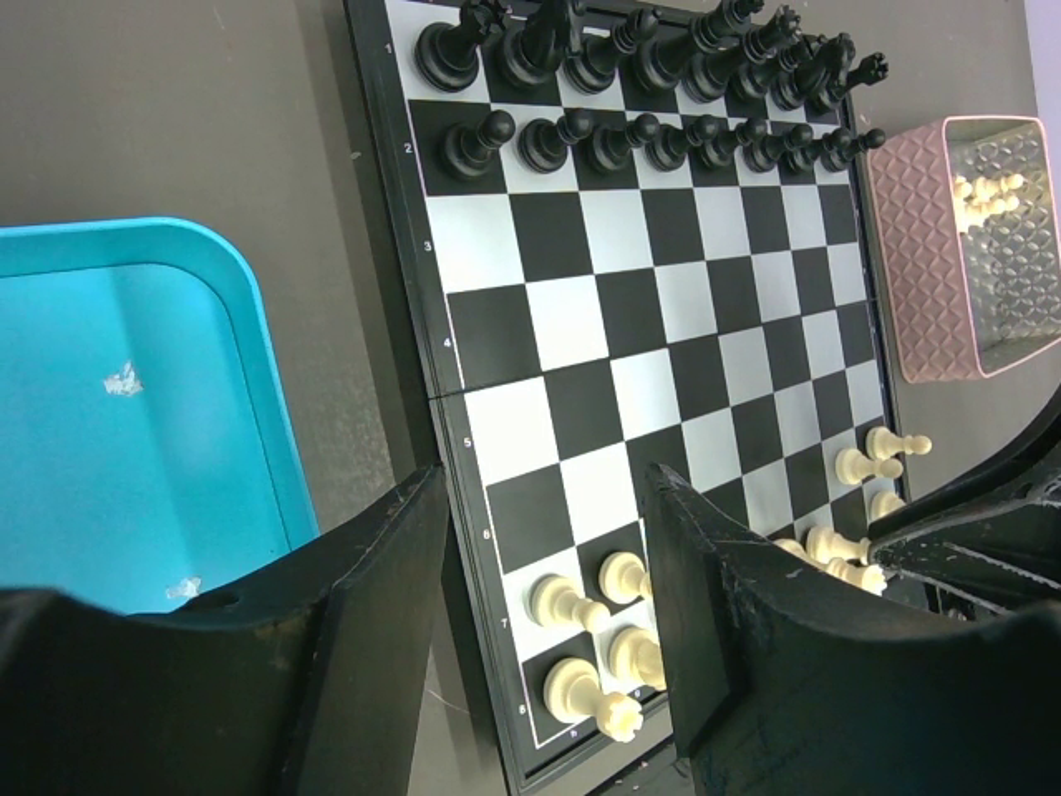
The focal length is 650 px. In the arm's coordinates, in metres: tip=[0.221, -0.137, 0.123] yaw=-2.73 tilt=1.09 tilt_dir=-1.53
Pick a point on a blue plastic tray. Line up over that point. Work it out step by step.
Blue plastic tray: at (153, 481)
Going straight down, the gripper lands at: (378, 477)
Gap right in the picture ~ -0.073 m
Gap up in the picture ~ -0.001 m
Picture right, in the arm's axes = (cos(yaw), sin(yaw)) = (cos(-2.73), sin(-2.73)) = (-0.916, -0.400)
Picture up, in the arm's axes = (-sin(yaw), cos(yaw)) = (0.400, -0.916)
Move = gap right * picture right + gap up * picture up = -0.073 * (-0.916, -0.400) + (-0.001) * (0.400, -0.916) = (0.066, 0.030) m
New position = tip + move = (0.221, -0.137) + (0.066, 0.030) = (0.287, -0.107) m
Distance to move = sqrt(0.066**2 + 0.030**2) = 0.072 m
Lined up already (within 0.02 m)? 0.072 >= 0.02, so no
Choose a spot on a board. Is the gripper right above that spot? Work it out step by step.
Board: at (620, 322)
Going straight down, the gripper lands at: (378, 477)
Gap right in the picture ~ 0.099 m
Gap up in the picture ~ 0.066 m
Picture right, in the arm's axes = (cos(yaw), sin(yaw)) = (cos(-2.73), sin(-2.73)) = (-0.916, -0.400)
Picture up, in the arm's axes = (-sin(yaw), cos(yaw)) = (0.400, -0.916)
Move = gap right * picture right + gap up * picture up = 0.099 * (-0.916, -0.400) + 0.066 * (0.400, -0.916) = (-0.064, -0.100) m
New position = tip + move = (0.221, -0.137) + (-0.064, -0.100) = (0.157, -0.237) m
Distance to move = sqrt((-0.064)**2 + (-0.100)**2) = 0.119 m
Lined up (within 0.02 m)? 0.119 >= 0.02, so no
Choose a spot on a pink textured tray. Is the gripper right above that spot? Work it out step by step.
Pink textured tray: at (952, 340)
Going straight down, the gripper lands at: (378, 477)
Gap right in the picture ~ 0.375 m
Gap up in the picture ~ 0.084 m
Picture right, in the arm's axes = (cos(yaw), sin(yaw)) = (cos(-2.73), sin(-2.73)) = (-0.916, -0.400)
Picture up, in the arm's axes = (-sin(yaw), cos(yaw)) = (0.400, -0.916)
Move = gap right * picture right + gap up * picture up = 0.375 * (-0.916, -0.400) + 0.084 * (0.400, -0.916) = (-0.310, -0.227) m
New position = tip + move = (0.221, -0.137) + (-0.310, -0.227) = (-0.089, -0.364) m
Distance to move = sqrt((-0.310)**2 + (-0.227)**2) = 0.384 m
Lined up (within 0.02 m)? 0.384 >= 0.02, so no
